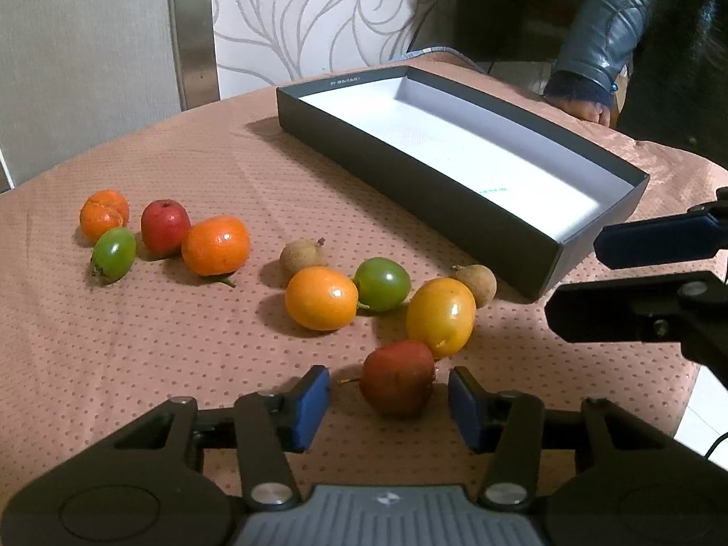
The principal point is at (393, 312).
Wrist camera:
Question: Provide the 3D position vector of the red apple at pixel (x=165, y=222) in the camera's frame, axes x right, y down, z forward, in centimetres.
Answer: (-13.5, -3.7, 20.8)

